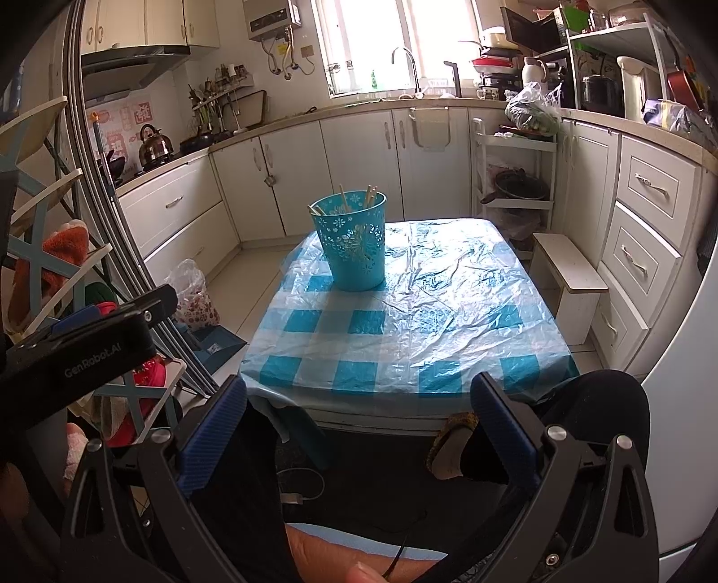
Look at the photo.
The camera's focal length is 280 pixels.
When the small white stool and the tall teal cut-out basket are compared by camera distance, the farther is the small white stool.
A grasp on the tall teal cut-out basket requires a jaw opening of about 10.9 centimetres.
